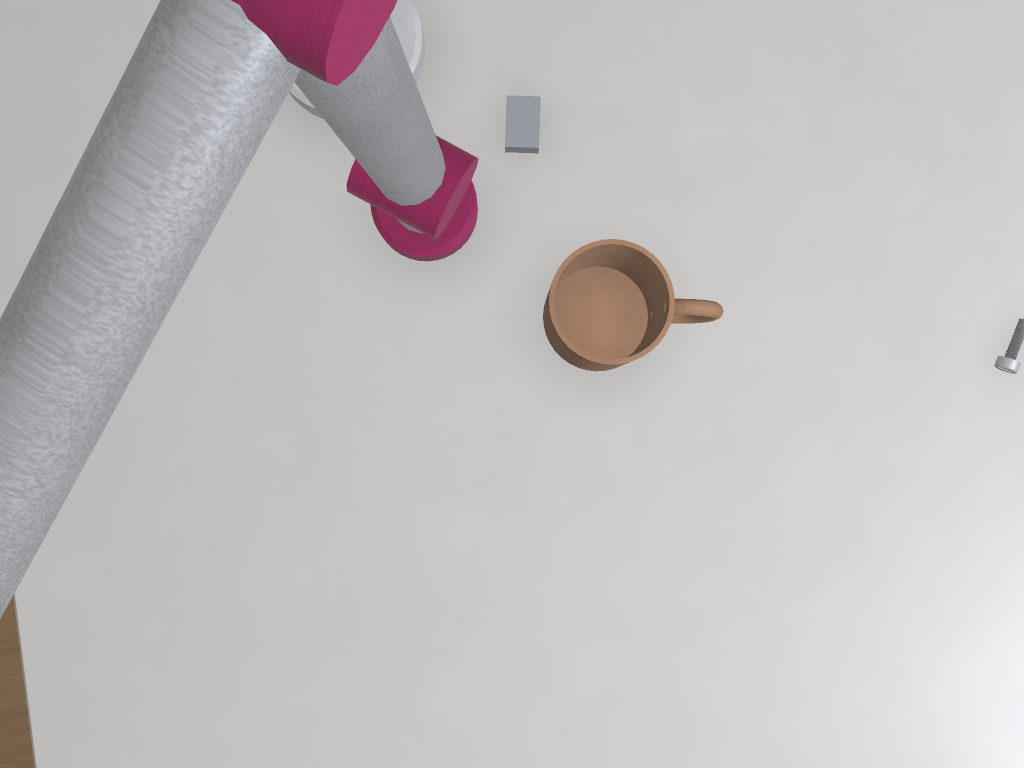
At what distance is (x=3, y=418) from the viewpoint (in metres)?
0.354

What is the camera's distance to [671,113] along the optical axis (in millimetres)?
845

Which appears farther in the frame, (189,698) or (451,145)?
(189,698)

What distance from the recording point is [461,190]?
717mm

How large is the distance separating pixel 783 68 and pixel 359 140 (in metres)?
0.437

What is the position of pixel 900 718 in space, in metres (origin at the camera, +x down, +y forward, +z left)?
(0.224, 0.836, -0.260)

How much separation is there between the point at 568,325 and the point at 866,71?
26.7cm

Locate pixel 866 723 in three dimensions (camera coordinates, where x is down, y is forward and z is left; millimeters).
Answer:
(228, 835, -238)

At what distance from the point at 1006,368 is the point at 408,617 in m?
0.431

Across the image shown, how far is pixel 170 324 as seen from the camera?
83.9 centimetres

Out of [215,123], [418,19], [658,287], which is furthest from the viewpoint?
[418,19]

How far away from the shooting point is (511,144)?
826mm

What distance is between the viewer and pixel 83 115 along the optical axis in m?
0.842

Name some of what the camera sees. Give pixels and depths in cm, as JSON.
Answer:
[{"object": "mug", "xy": [614, 305], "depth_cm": 83.7}, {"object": "bolt", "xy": [1012, 351], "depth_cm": 83.1}]

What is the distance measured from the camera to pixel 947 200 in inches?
33.23

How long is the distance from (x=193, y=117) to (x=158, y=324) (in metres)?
0.066

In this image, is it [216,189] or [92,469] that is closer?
[216,189]

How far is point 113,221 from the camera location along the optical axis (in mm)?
335
